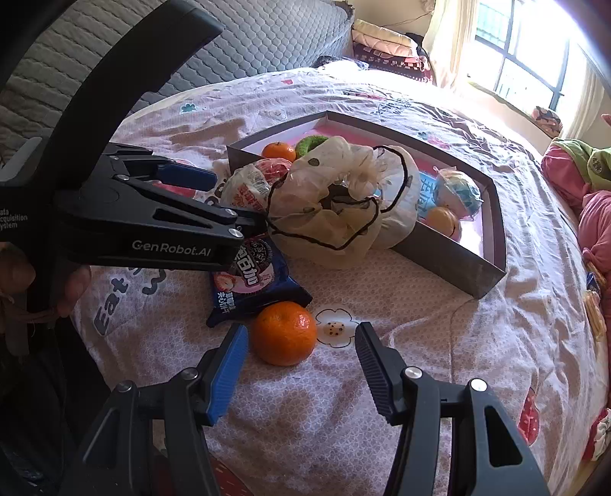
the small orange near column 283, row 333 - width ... 1.5 inches
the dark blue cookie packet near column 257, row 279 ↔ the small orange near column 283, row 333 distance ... 1.5 inches
